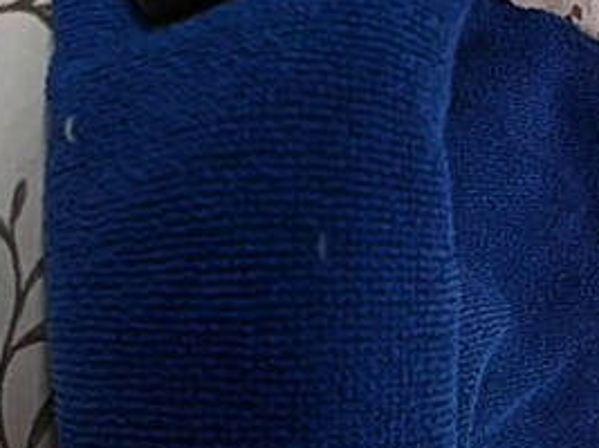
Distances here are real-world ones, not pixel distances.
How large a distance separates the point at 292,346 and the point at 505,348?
9.3 cm

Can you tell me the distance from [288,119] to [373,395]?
1.15 inches

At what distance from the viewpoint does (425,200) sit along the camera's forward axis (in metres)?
0.080

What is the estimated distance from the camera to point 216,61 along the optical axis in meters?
0.081

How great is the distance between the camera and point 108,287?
0.268ft

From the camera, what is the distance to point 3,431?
9.7 cm

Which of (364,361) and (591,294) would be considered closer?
(364,361)

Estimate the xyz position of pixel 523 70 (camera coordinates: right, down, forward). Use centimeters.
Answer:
(5.1, -3.4, 16.5)

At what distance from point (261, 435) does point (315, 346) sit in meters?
0.010

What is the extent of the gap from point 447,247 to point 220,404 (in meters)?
0.029

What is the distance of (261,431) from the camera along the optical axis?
7.4 centimetres

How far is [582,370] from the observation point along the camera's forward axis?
0.176 meters

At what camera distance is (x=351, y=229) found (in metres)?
0.077

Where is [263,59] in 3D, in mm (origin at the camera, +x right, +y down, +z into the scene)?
(-4, -17, 79)

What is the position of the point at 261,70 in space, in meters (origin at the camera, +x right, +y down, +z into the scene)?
(-0.004, -0.016, 0.079)

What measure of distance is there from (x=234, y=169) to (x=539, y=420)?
0.391 feet

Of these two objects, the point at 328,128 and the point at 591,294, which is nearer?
the point at 328,128

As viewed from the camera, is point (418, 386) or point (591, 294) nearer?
point (418, 386)

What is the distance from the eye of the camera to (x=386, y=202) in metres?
0.078

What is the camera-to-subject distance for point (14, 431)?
0.098 meters
